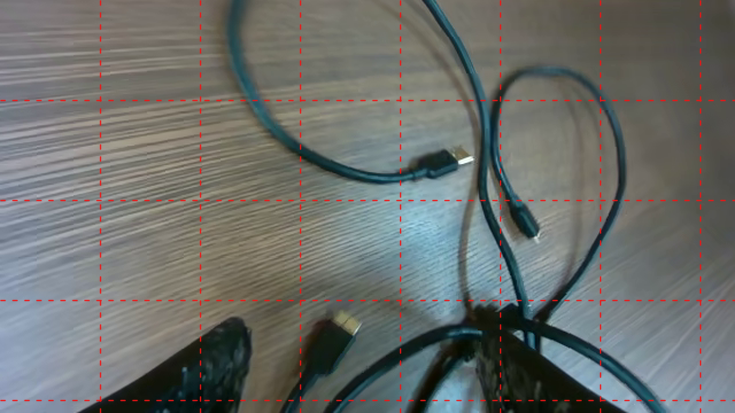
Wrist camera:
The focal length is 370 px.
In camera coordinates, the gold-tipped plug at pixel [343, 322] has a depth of 181 mm.
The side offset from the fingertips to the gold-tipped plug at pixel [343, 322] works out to 11 mm to the left.
